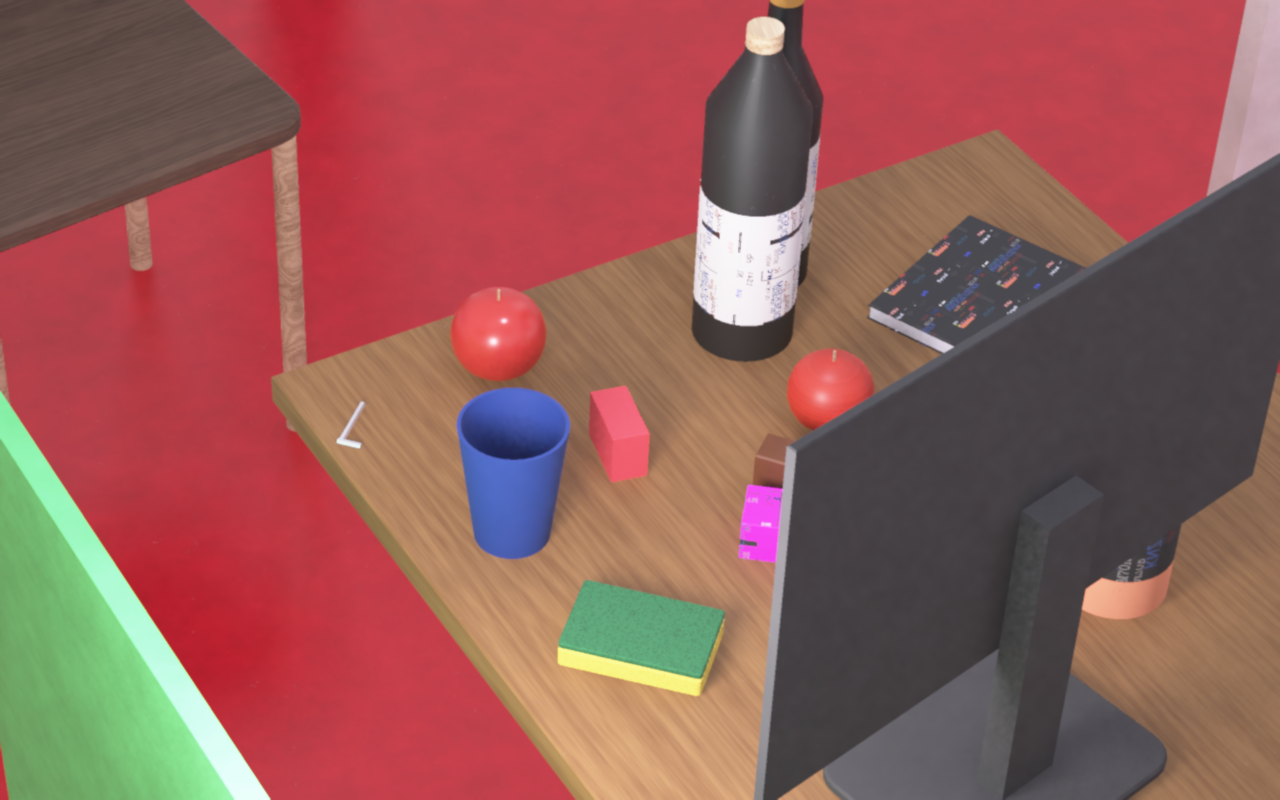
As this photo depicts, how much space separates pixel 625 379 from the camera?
2494 millimetres

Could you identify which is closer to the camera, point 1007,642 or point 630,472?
point 1007,642

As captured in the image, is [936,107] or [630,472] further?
[936,107]

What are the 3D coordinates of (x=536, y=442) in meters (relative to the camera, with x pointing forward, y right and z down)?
(2.324, -0.082, 0.034)

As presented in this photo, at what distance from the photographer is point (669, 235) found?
3.893 metres

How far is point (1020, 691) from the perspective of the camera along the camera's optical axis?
6.765 ft

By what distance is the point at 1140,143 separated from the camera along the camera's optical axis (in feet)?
13.423

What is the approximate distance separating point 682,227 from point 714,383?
1429mm

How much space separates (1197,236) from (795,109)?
1.658ft

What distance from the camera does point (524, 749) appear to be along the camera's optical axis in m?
3.192

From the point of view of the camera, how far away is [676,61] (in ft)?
13.783

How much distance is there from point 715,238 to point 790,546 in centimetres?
69.5

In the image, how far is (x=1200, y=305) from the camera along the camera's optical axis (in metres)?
2.003

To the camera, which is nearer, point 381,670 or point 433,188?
point 381,670

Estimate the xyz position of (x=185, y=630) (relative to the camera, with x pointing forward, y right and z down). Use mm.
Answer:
(3309, -510, 259)

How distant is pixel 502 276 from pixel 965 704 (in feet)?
5.592

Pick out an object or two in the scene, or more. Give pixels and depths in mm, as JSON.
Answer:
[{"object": "bottle", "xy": [752, 202], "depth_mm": 2406}, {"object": "hex key", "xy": [349, 428], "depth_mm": 2427}]

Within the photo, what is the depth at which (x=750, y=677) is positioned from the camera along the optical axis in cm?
223.5
